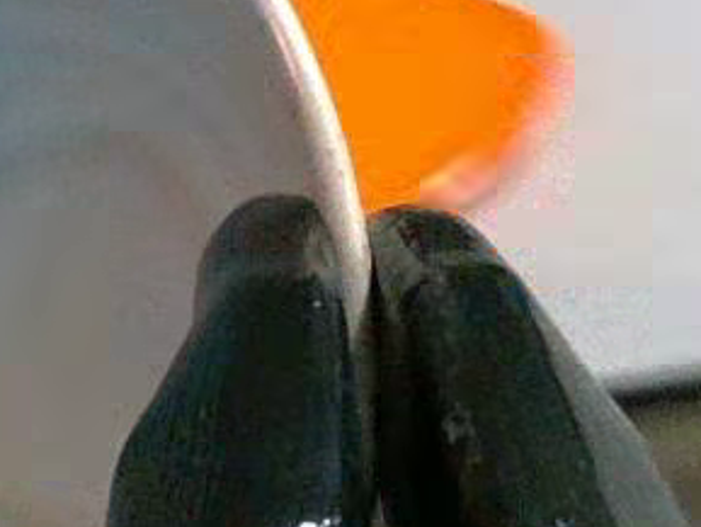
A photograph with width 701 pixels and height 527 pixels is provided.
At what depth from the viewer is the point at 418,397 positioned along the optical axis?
2.82 inches

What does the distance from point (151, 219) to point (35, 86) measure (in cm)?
2.7

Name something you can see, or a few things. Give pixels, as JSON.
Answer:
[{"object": "orange plate", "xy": [420, 71]}]

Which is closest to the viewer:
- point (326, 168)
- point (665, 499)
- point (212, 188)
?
point (665, 499)

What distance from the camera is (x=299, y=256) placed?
79 mm

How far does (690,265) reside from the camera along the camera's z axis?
0.983ft

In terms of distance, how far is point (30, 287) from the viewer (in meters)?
0.147

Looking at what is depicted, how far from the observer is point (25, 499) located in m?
0.147

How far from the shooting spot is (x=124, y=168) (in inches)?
5.36

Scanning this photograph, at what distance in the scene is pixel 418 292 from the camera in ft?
0.251

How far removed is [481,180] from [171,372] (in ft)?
0.836

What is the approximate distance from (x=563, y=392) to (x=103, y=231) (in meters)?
0.089

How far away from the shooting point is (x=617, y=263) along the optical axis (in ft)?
0.992

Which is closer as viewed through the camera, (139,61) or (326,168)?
(326,168)

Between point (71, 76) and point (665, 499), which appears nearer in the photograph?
point (665, 499)

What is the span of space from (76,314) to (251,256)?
7.1cm

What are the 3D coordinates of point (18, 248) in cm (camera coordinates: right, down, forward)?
(-5.1, -0.2, 14.7)

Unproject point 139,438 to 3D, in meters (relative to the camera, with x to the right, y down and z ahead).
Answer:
(-0.014, 0.012, 0.067)
